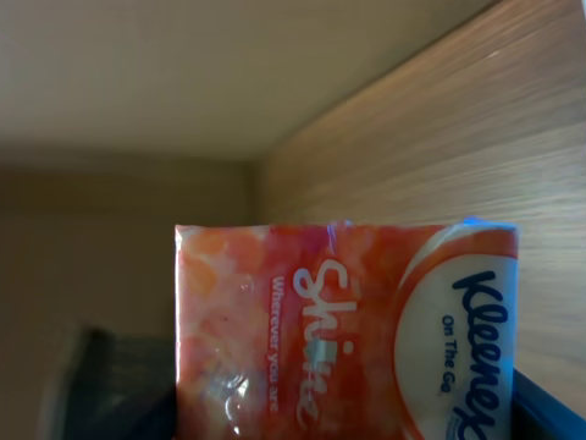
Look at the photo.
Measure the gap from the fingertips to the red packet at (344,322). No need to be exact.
Approximately 1 in.
